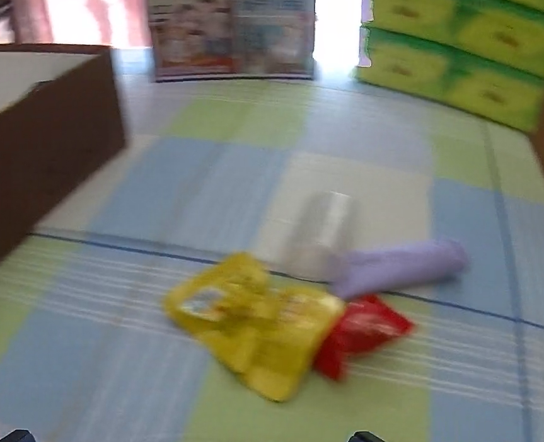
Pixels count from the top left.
Input: Checking: how far is the purple roll from my camera right now (cm)?
Output: 35.7 centimetres.
Input: Give the 3D distance separating the spot at pixel (x=282, y=101) and the spot at pixel (x=241, y=220). Use cm.
Output: 24.3 centimetres.
Input: For this image, determine the depth of the red packet. Use cm.
Output: 29.5 centimetres.
